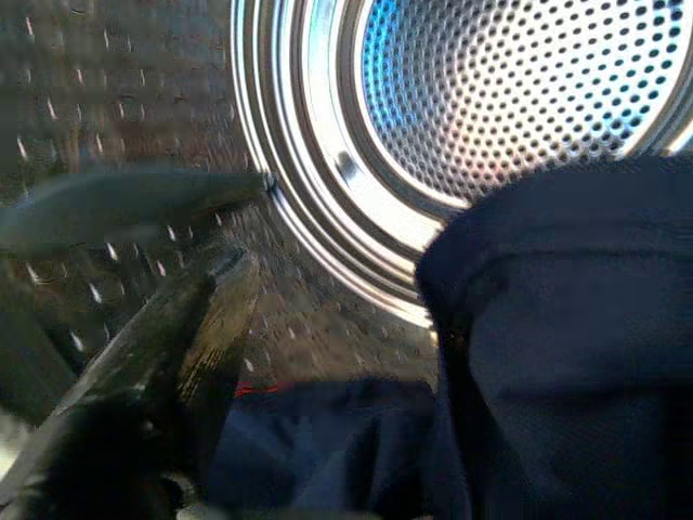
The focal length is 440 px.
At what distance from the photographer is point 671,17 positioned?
1.289 feet

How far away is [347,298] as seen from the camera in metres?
0.508

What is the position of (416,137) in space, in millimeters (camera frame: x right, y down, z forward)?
(83, -142, 523)

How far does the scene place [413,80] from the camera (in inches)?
20.33

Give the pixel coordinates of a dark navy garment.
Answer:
[562,324]

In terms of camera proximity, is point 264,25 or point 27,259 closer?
point 27,259

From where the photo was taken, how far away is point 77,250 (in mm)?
348

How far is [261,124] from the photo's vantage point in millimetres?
553

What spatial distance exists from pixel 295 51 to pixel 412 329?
0.361 metres

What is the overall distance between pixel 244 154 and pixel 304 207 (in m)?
0.107

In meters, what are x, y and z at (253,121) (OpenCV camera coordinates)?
(-0.117, -0.170, 0.553)

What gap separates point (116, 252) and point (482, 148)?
1.269 feet

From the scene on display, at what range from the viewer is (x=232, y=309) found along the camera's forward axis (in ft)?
0.261

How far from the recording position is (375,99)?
0.541 meters

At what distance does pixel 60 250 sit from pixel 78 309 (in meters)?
0.047

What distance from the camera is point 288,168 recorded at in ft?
1.835

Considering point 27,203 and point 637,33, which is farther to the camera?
point 637,33
